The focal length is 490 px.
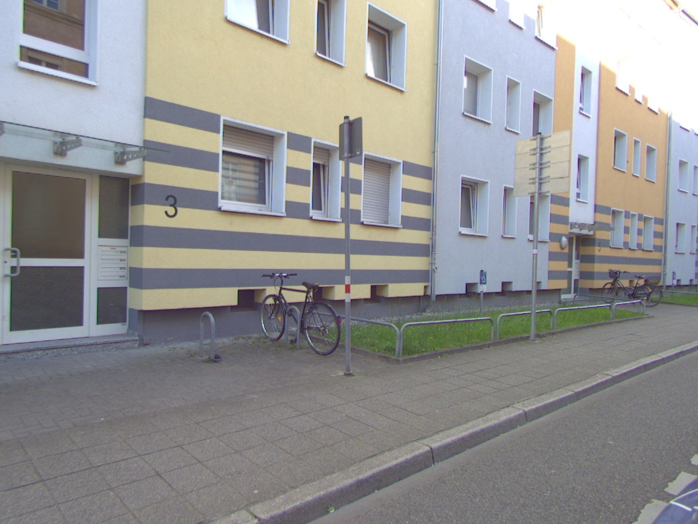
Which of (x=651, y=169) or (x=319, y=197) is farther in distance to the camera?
(x=651, y=169)

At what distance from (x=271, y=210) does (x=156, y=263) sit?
215 centimetres

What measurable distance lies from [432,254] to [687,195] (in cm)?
1878

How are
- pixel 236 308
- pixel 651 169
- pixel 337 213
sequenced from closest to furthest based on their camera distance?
pixel 236 308
pixel 337 213
pixel 651 169

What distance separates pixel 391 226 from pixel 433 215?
1483 mm

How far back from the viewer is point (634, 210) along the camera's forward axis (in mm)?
19908

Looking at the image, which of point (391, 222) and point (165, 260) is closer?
point (165, 260)

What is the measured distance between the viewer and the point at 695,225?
24.8m

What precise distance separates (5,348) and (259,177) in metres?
4.67

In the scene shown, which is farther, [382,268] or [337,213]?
[382,268]

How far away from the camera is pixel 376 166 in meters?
10.2

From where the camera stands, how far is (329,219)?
29.0 ft

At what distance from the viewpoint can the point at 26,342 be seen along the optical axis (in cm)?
554

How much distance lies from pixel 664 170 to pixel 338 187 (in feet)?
62.0

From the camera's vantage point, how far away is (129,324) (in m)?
6.54

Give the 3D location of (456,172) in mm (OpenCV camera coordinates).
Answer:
(2494, -2027, 11784)

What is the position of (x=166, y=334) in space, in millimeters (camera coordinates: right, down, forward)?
(-2611, 992, 6691)

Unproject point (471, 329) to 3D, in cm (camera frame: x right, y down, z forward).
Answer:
(204, 110, 846)

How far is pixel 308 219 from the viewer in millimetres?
8480

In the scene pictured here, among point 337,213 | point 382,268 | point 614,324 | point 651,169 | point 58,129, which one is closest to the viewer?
point 58,129

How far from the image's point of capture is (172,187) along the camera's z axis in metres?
6.53

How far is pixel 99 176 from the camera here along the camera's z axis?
616cm

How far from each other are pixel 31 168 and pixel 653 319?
44.2ft
